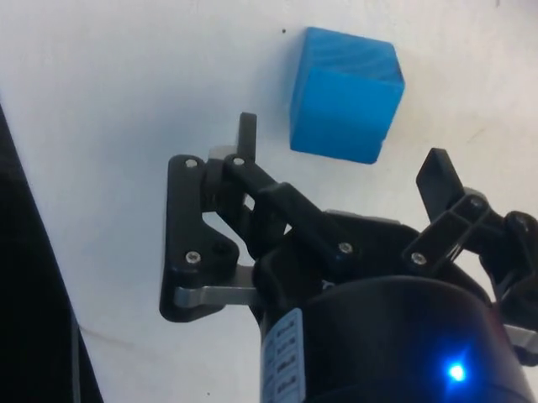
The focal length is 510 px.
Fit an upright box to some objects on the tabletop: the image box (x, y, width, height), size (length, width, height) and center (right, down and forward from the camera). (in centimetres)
blue wooden cube: [290, 28, 114, 136], [5.0, 5.0, 5.0], [3.9, -6.0, 28.5] cm

